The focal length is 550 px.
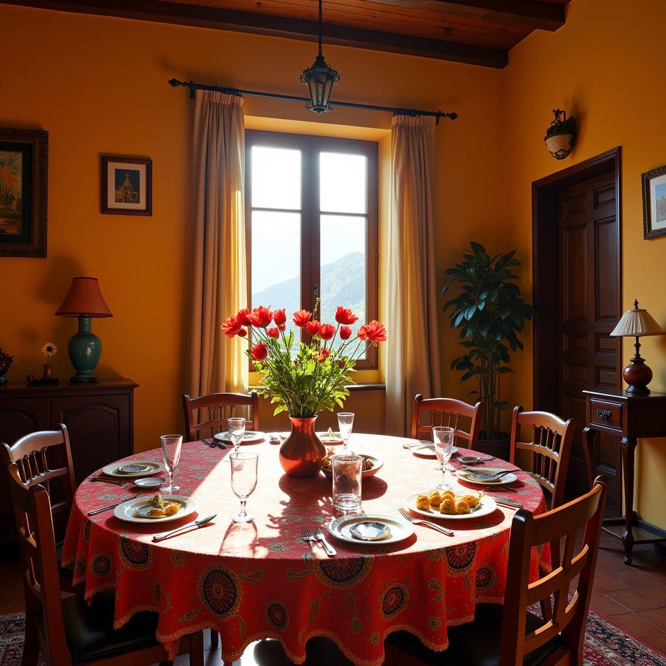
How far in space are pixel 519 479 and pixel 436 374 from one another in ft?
7.80

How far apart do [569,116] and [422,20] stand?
1276mm

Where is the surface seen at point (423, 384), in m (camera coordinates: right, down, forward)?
(0.69, 0.39, 4.18)

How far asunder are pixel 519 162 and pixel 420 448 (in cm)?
303

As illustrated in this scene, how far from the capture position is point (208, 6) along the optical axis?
381 centimetres

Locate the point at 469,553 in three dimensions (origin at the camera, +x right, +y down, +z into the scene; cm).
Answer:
(32, 52, 131)

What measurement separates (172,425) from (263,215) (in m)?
1.72

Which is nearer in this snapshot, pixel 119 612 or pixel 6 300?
pixel 119 612

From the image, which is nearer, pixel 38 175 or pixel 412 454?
pixel 412 454

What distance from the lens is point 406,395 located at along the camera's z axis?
4.18 metres

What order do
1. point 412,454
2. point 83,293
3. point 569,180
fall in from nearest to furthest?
point 412,454 → point 83,293 → point 569,180

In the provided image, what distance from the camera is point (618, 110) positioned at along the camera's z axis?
341 cm

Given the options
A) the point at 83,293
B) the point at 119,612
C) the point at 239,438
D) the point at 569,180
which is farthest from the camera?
the point at 569,180

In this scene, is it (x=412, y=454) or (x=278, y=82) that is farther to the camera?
(x=278, y=82)

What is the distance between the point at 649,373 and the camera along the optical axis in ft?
9.80

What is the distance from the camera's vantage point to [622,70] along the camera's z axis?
3.38 m

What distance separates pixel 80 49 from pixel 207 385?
7.85 feet

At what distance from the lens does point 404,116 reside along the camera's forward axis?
4262 mm

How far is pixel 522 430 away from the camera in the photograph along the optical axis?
4.46 m

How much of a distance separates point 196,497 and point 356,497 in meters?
0.52

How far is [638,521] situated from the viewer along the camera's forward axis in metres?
3.29

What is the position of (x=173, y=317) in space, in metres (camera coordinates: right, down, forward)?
(-1.11, -0.11, 3.85)

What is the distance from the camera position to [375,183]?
15.1 ft
